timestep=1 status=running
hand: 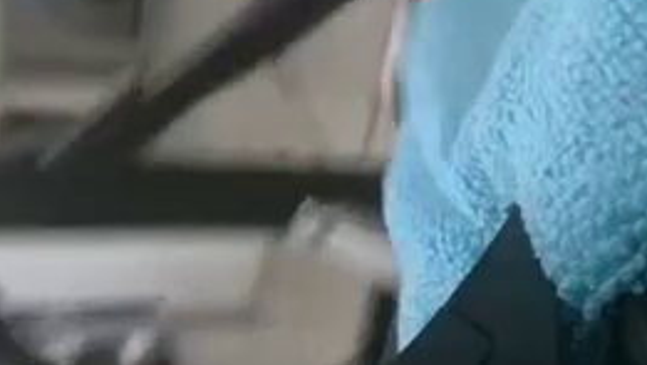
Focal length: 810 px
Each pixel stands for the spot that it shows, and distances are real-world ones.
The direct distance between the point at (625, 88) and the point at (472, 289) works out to 2.8 centimetres.
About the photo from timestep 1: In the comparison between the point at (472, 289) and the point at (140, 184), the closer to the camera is the point at (472, 289).
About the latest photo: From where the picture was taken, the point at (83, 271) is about 429.9 centimetres away.
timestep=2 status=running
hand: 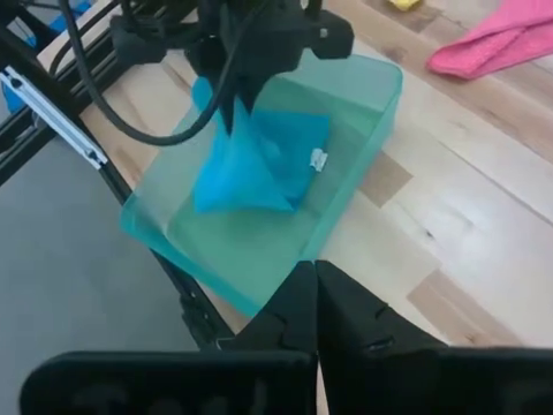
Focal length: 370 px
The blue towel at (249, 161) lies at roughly 34.6 centimetres from the camera.
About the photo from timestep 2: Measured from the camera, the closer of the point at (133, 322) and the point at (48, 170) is the point at (133, 322).
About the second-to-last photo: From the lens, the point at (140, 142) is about 44.0 centimetres away.
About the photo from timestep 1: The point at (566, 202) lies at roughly 8.6 centimetres from the camera.
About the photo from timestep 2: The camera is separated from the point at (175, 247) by 41.2 centimetres.
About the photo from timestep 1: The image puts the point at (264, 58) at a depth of 43.4 centimetres.
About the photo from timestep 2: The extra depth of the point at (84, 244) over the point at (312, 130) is 106.5 centimetres.
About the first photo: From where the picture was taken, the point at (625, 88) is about 8.4 centimetres away.
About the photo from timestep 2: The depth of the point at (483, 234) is 32.7 centimetres.
